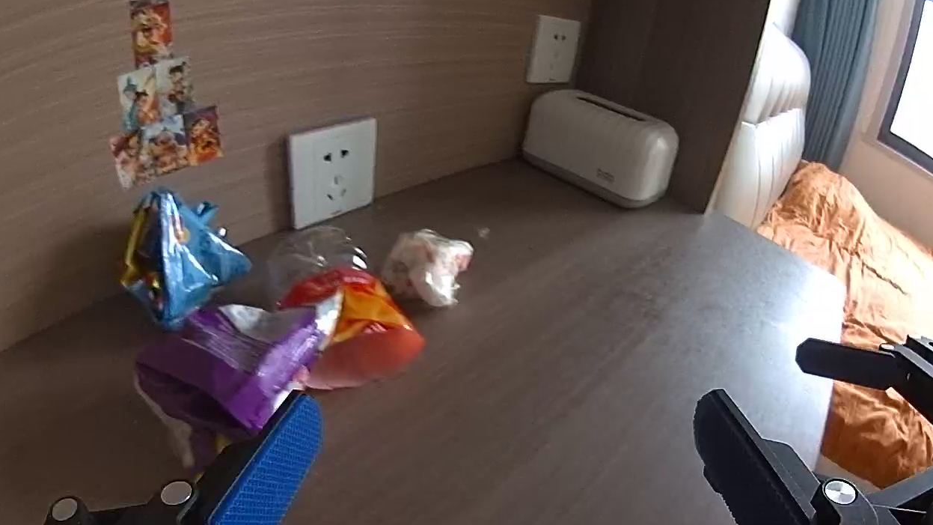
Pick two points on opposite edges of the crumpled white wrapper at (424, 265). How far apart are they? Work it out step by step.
Physical span ≈ 5.0 cm
Edge pixels: (388, 254), (458, 277)
Apparent span = √((458 − 388)² + (277 − 254)²) = 74 px
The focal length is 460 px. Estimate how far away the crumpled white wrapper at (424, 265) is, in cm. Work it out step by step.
Depth = focal length × physical span ÷ apparent span = 460 × 5.0 ÷ 74 = 31.1 cm
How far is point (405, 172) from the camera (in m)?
0.45
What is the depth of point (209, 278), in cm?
25.5
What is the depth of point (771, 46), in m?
0.73
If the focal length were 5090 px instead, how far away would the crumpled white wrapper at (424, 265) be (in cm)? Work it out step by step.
Depth = focal length × physical span ÷ apparent span = 5090 × 5.0 ÷ 74 = 343.9 cm
